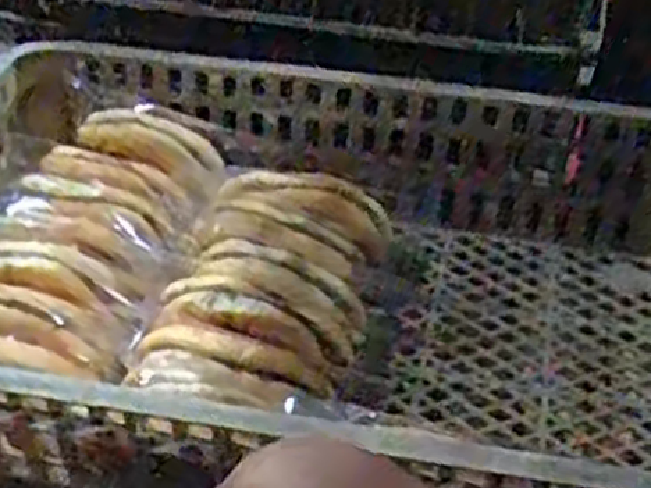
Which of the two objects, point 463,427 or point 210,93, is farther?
point 210,93

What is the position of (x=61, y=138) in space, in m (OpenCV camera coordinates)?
(-0.225, -0.089, 0.879)

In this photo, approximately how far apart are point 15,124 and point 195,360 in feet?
1.07

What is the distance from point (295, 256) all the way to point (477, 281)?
18.2cm

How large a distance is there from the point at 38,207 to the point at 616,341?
0.46 metres

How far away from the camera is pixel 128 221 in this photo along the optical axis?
802 millimetres

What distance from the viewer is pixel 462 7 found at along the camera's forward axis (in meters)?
0.89

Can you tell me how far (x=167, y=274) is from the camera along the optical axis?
2.477 ft

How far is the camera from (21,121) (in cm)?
87.0

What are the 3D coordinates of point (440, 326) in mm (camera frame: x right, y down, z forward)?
(90, 65, 805)

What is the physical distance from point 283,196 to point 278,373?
0.18 metres

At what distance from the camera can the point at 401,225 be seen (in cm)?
88.9

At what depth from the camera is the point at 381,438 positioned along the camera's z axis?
52.4 centimetres

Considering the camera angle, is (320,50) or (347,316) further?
(320,50)

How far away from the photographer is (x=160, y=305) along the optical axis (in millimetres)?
730

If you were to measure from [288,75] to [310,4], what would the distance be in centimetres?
11.6

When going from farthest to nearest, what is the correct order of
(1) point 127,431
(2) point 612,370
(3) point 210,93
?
(3) point 210,93, (2) point 612,370, (1) point 127,431

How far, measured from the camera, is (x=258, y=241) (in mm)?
761

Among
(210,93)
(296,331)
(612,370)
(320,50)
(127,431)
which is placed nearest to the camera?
(127,431)

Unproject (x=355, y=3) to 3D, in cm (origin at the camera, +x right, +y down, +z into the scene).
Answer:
(2.6, -21.1, 92.3)

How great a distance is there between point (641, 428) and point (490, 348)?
128 millimetres

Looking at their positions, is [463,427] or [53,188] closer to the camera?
[463,427]

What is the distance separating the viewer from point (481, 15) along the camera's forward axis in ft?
2.92
